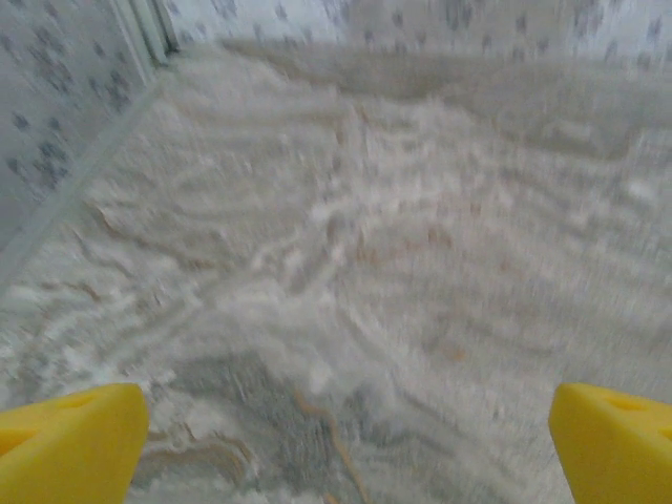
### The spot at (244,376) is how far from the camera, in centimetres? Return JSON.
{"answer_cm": 19.6}

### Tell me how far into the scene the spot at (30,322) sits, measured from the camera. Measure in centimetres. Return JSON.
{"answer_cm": 21.6}

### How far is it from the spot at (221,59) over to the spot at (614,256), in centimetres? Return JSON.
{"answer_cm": 36.1}

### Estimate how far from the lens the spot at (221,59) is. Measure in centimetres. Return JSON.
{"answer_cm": 38.7}

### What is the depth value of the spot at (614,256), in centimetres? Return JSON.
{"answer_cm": 23.4}

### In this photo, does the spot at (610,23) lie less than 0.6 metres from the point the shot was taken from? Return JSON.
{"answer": true}

